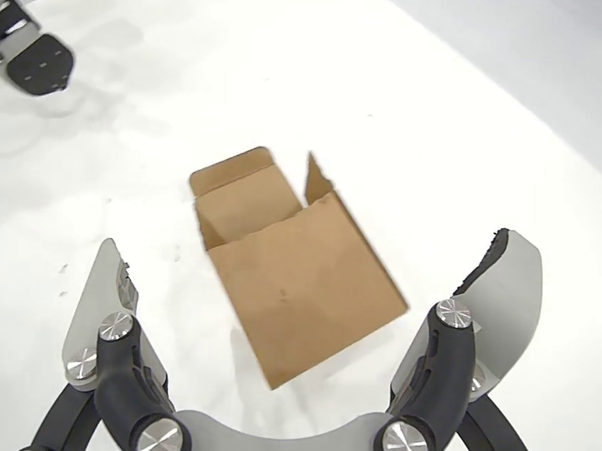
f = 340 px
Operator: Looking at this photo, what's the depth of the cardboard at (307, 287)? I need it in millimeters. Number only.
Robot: 184
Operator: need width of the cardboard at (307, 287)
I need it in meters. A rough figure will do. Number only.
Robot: 0.08
